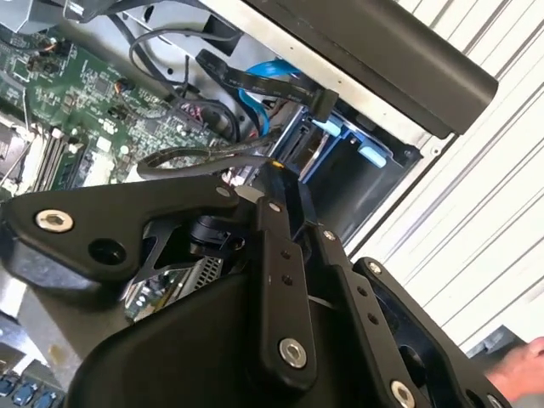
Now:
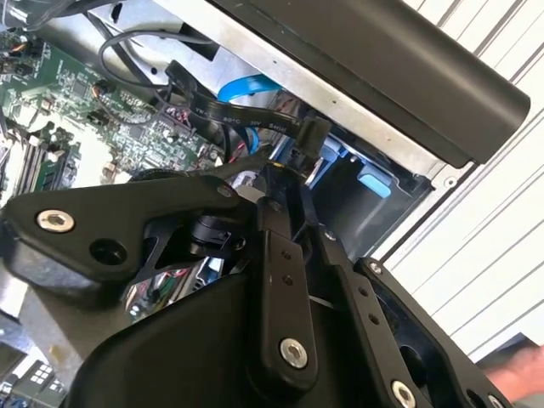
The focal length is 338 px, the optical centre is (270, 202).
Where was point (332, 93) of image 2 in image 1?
[338, 75]
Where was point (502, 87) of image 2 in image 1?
[475, 71]
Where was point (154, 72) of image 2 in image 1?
[170, 72]
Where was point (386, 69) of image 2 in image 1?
[382, 54]
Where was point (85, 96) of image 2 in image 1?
[106, 93]
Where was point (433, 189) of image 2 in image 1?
[422, 157]
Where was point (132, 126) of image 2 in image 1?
[148, 121]
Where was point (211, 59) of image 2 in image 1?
[229, 54]
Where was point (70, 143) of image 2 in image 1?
[88, 136]
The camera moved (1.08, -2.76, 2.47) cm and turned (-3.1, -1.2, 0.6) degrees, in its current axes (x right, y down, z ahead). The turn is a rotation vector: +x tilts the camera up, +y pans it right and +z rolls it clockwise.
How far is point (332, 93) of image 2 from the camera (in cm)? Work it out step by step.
Same point in image 1: (338, 75)
Lens distortion: small
With the camera's turn undone = (338, 75) rotated by (3.1, 1.2, -0.6) degrees = (346, 52)
Shift in y = 52 - 93 = -41 px
Pixels from centre = 52 - 202 = -150 px
Depth = (focal length * move down - pixels from centre * move ahead) / shift = (338 * (-2.76) - (-150) * 2.47) / (-41) = (-932.88 - (-370.5)) / (-41) = -562.38 / (-41) = 13.7 cm
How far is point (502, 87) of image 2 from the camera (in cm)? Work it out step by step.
Same point in image 1: (475, 71)
Lens distortion: small
With the camera's turn undone = (475, 71) rotated by (3.1, 1.2, -0.6) degrees = (488, 45)
Shift in y = 45 - 87 = -42 px
Pixels from centre = 45 - 202 = -157 px
Depth = (focal length * move down - pixels from centre * move ahead) / shift = (338 * (-2.76) - (-157) * 2.47) / (-42) = (-932.88 - (-387.79)) / (-42) = -545.09 / (-42) = 13.0 cm
